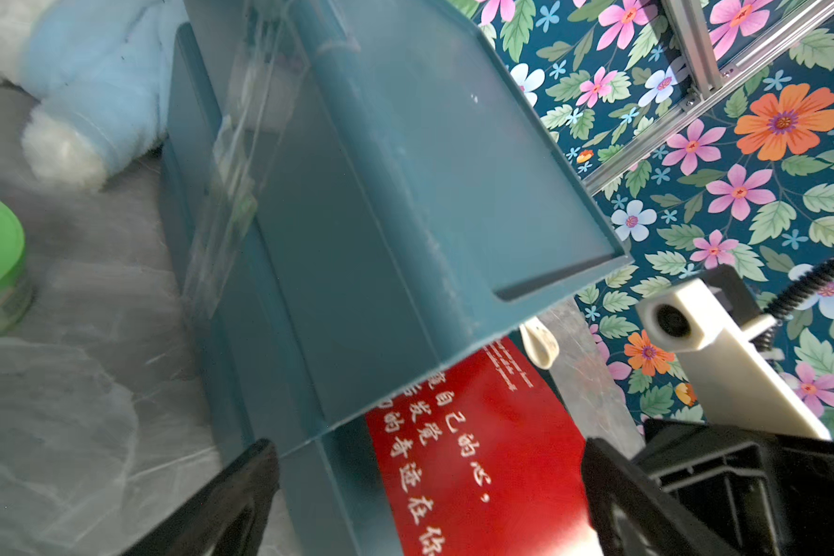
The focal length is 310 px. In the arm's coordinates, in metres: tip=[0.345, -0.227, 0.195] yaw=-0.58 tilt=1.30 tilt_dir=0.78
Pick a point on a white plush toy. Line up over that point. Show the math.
White plush toy: at (86, 45)
Where the gripper would land: (259, 527)
Error right in the picture ≈ -0.209 m
Error up in the picture ≈ 0.208 m
Picture right, in the arm's axes = (cos(yaw), sin(yaw)) = (cos(-0.58), sin(-0.58)) = (0.836, -0.548)
Picture up, in the arm's axes = (-sin(yaw), cos(yaw)) = (0.548, 0.836)
Move = error right * picture right + error up * picture up = -0.209 * (0.836, -0.548) + 0.208 * (0.548, 0.836) = (-0.061, 0.288) m
Goal = tip + move = (0.345, -0.227) + (-0.061, 0.288) = (0.284, 0.061) m
Length of the move = sqrt((-0.061)^2 + 0.288^2) = 0.294 m
Lined up before the move (within 0.02 m)? 0.294 >= 0.02, so no
